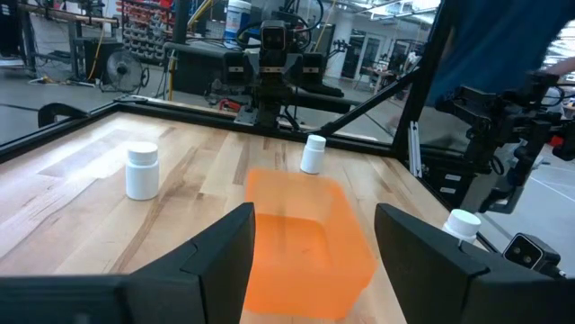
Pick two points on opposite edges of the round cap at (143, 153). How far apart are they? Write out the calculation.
Physical span ≈ 3.3 cm
Edge pixels: (128, 153), (156, 153)
Span in the image = 156 - 128 = 28 px
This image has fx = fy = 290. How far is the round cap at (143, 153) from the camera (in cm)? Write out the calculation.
Depth = focal length × physical span / span in the image = 290 × 3.3 / 28 = 34.2 cm
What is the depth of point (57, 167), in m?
0.422
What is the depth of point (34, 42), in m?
3.480
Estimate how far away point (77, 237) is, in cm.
31.3
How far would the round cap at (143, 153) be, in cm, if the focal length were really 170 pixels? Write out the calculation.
Depth = focal length × physical span / span in the image = 170 × 3.3 / 28 = 20.0 cm
